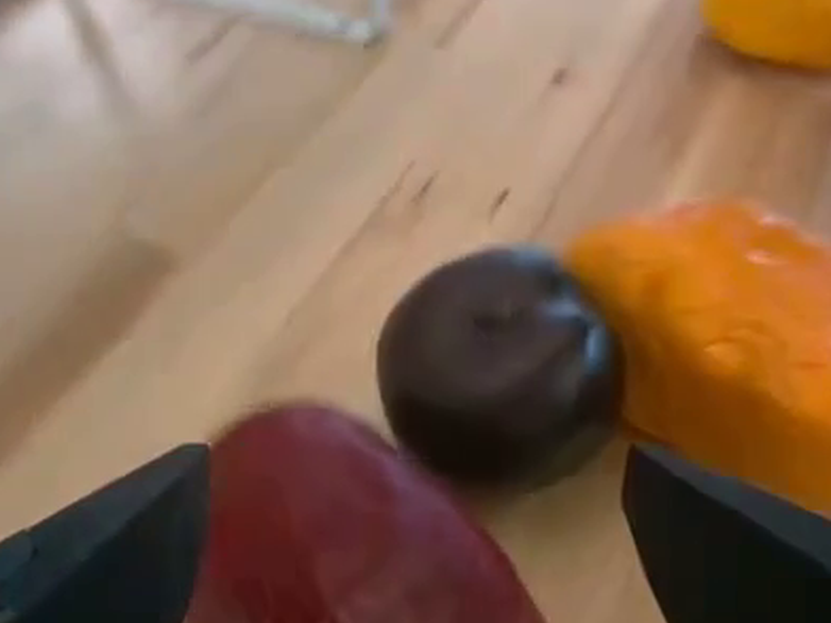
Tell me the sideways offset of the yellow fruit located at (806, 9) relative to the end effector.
Estimate: 14.9 centimeters right.

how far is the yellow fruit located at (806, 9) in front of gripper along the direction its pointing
Estimated 18.0 centimeters.

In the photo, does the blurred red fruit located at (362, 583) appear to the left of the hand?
Yes.

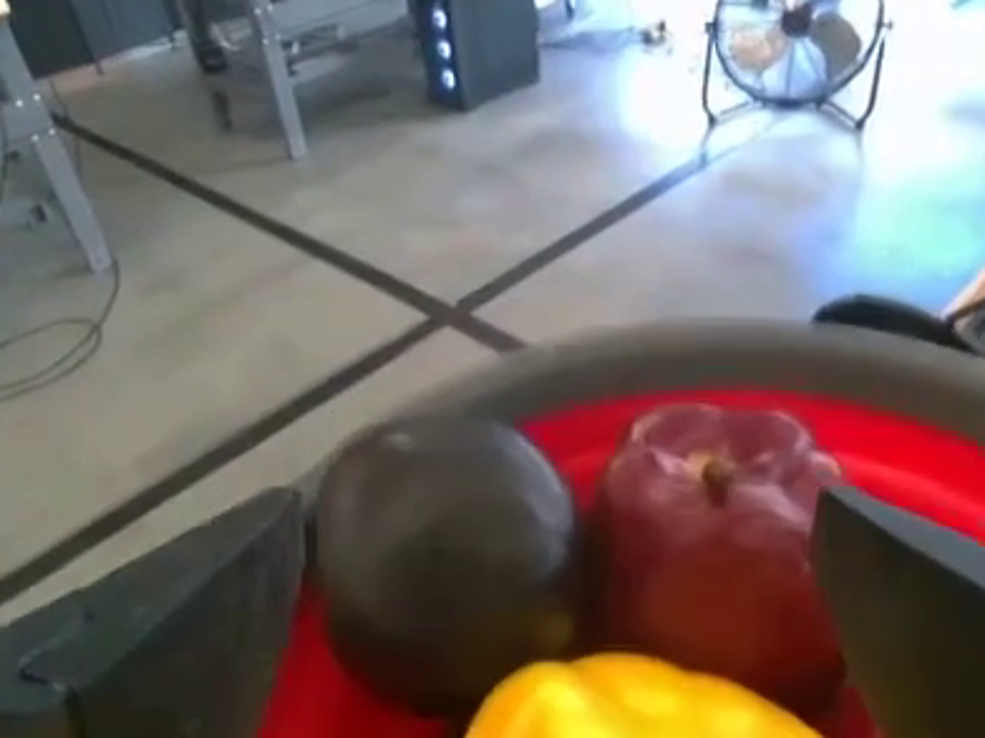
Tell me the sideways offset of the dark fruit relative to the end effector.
Estimate: 2.0 centimeters left.

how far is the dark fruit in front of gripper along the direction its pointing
Estimated 2.5 centimeters.

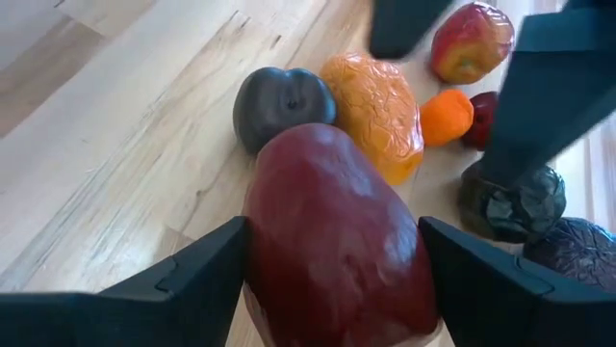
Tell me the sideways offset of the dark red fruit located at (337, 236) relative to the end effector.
Estimate: 0.3 centimeters left.

